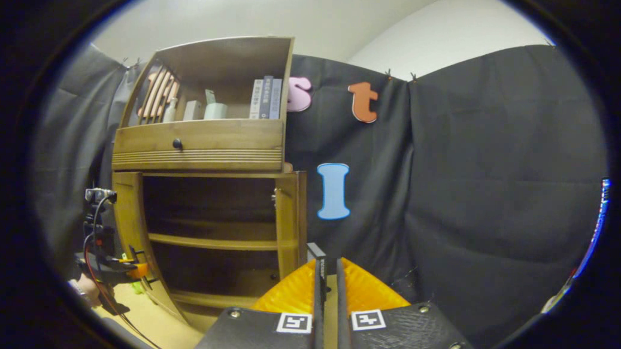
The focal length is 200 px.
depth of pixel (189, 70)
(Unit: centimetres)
approximately 60.0 cm
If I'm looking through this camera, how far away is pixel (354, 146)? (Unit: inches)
approximately 34.8 in
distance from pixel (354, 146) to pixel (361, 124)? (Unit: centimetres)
approximately 14.0 cm
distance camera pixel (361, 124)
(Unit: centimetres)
approximately 90.1 cm
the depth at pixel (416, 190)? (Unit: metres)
approximately 0.821 m
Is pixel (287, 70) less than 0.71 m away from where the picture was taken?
yes
